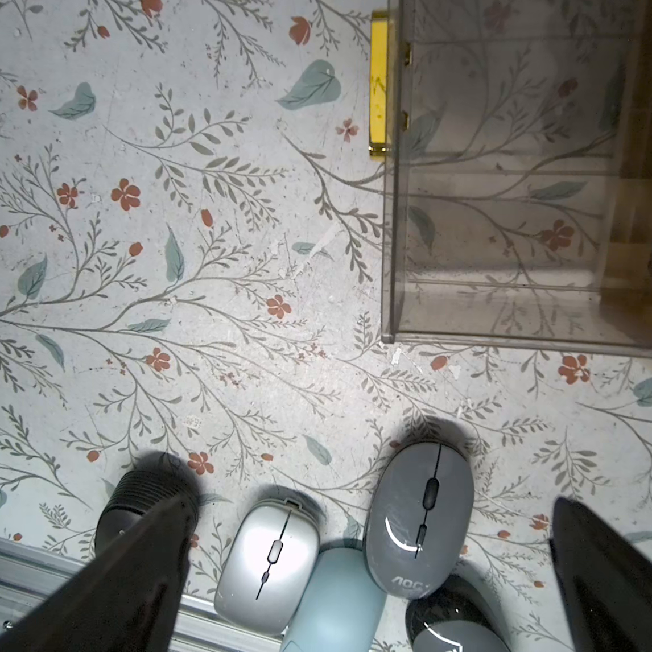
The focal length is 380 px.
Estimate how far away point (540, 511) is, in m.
0.254
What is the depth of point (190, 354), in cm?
24.3
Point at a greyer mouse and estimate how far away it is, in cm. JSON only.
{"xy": [275, 548], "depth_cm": 25.3}
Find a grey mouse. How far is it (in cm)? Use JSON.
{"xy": [423, 501], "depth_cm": 22.8}
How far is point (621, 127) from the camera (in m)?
0.192
